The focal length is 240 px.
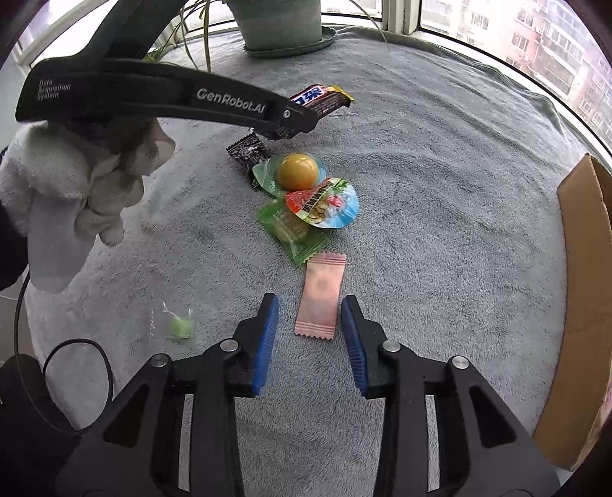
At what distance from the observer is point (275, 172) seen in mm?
165

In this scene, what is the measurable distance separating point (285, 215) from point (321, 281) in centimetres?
4.9

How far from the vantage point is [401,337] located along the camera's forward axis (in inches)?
4.57

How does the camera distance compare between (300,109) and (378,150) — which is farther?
(378,150)

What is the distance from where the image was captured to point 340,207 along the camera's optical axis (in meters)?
0.13

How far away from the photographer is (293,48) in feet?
0.81

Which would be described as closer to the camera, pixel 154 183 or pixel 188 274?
pixel 188 274

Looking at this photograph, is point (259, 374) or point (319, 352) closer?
point (259, 374)

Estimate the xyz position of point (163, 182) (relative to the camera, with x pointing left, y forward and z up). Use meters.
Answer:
(0.136, 0.189, 0.056)

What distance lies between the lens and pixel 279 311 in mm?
130

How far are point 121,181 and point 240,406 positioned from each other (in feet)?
0.47

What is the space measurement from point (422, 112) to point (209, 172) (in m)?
0.20

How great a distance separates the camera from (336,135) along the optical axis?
18.1 centimetres

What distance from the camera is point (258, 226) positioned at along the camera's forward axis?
0.508ft

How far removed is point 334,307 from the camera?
4.95 inches

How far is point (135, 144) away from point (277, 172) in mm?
98

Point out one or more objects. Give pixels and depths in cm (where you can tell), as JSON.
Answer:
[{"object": "small green sweet", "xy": [180, 329], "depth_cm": 12.3}, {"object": "black wrapper", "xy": [247, 149], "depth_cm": 17.5}, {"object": "pink sachet", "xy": [321, 296], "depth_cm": 12.9}, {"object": "orange ball", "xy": [297, 171], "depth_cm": 15.2}, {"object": "green packet", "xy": [291, 229], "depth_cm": 14.5}, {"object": "cardboard box", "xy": [585, 306]}]

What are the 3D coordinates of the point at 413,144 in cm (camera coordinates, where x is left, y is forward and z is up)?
(-8.7, 16.8, 8.0)
